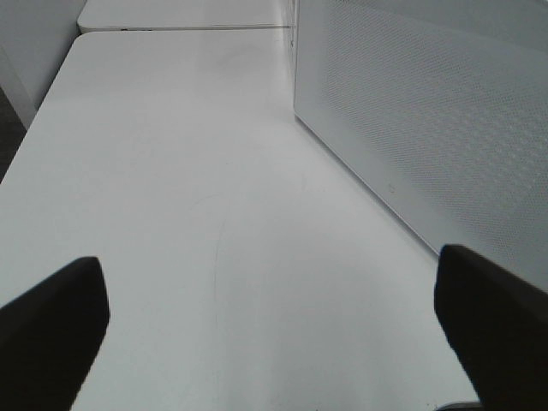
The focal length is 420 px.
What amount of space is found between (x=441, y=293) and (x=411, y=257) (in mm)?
315

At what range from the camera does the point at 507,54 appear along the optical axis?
0.882 feet

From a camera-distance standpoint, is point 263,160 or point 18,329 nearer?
point 18,329

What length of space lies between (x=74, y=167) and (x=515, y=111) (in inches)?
17.89

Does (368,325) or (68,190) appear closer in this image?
(368,325)

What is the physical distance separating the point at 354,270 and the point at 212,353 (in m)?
0.15

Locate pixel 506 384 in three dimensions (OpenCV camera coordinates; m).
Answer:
(0.051, 0.043, 0.092)

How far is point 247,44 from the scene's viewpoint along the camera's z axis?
2.228 ft

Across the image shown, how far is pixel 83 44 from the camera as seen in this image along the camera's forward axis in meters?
0.69

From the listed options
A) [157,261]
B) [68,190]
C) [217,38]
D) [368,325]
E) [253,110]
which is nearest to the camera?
[368,325]

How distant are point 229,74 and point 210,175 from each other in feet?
0.67

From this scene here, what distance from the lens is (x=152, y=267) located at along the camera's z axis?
1.361 ft

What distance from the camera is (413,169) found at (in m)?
0.39

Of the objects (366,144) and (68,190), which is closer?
(366,144)

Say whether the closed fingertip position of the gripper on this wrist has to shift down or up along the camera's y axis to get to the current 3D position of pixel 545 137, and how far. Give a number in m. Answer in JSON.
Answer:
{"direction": "up", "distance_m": 0.063}

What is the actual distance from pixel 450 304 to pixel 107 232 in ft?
1.30

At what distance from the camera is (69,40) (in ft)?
2.27

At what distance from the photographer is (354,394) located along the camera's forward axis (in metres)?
0.34

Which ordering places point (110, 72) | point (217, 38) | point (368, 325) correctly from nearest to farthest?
point (368, 325)
point (110, 72)
point (217, 38)

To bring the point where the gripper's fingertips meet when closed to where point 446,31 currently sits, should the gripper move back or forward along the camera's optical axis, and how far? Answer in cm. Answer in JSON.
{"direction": "forward", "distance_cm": 18.0}

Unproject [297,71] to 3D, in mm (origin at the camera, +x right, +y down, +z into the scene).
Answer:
(30, -136, 500)

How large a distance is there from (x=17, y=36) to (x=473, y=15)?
0.54 metres

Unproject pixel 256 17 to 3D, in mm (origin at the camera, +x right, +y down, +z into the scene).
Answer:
(-28, -293, 736)

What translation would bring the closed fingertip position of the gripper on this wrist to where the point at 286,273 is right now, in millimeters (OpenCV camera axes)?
(14, 52, 288)

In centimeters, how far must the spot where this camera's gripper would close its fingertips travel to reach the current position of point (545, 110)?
23.3

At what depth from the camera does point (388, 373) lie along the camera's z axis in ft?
1.14

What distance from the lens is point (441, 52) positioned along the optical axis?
31.2cm
